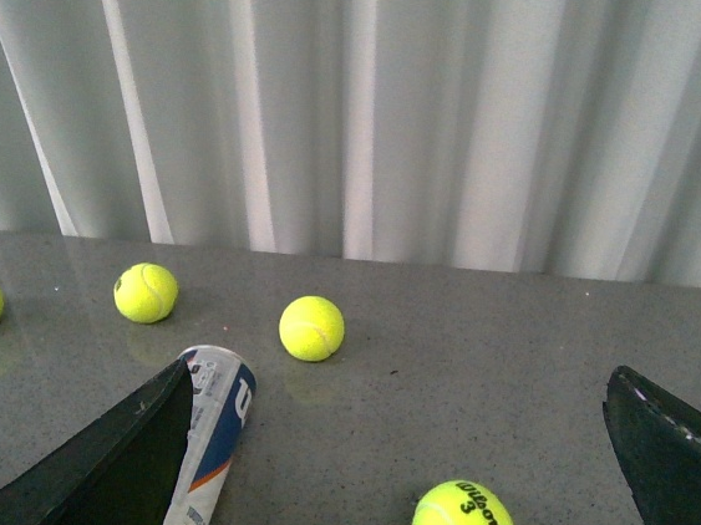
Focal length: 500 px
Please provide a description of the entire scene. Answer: A dark grey, speckled surface holds several yellow-green tennis balls and a cylindrical can with white, blue and orange colouring. A pale grey curtain hangs in folds across the background. Two dark gripper fingers extend into view from the lower left and the right.
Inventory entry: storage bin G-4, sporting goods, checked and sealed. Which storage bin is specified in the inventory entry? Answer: The inventory entry specifies storage bin G-4.
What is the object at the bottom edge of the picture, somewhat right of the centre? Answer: It is a yellow-green tennis ball with black printing.
camera to the can seen at [211, 439] longer than camera to point [156, 122]? True or false? Answer: False
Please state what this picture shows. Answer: The picture shows several yellow-green tennis balls and a white and blue can on a dark grey surface in front of a pale curtain, with dark gripper fingers at the edges.
Is the distance from the camera to point [314, 515] greater than the distance to point [651, 96]? True or false? Answer: False
